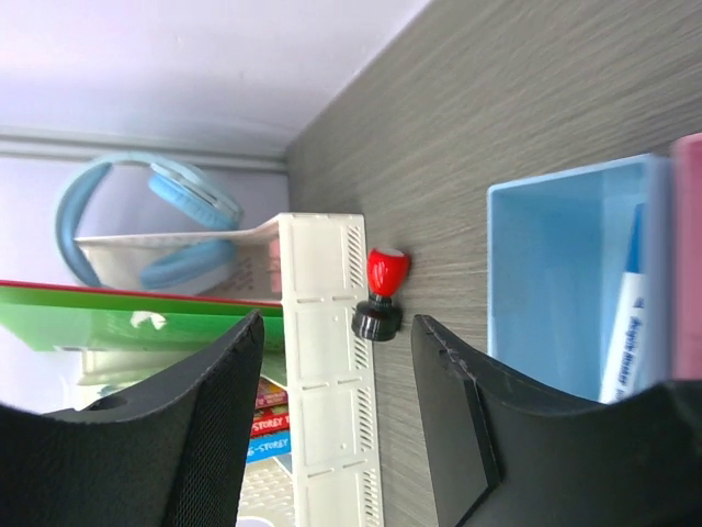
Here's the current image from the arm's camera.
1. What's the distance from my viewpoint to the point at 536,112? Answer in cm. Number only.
25.0
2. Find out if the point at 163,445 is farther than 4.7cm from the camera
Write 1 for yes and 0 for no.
1
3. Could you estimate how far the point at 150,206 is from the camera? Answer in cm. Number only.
58.8
